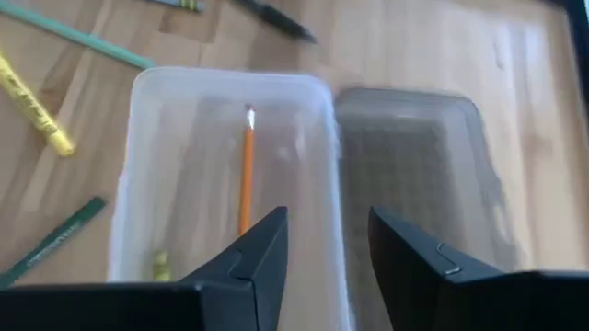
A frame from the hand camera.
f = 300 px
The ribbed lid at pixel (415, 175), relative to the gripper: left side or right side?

Right.

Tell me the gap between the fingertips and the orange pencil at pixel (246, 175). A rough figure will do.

12 cm.

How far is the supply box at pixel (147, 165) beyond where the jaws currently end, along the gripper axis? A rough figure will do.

10 cm.

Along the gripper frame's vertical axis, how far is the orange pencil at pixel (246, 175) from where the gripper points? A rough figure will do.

Down: 3 cm.

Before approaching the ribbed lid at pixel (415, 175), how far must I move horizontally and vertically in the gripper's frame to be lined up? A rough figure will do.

Right: 9 cm, down: 4 cm.

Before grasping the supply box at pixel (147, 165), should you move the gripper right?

No.

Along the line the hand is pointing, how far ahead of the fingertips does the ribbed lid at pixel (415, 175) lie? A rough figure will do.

14 cm.

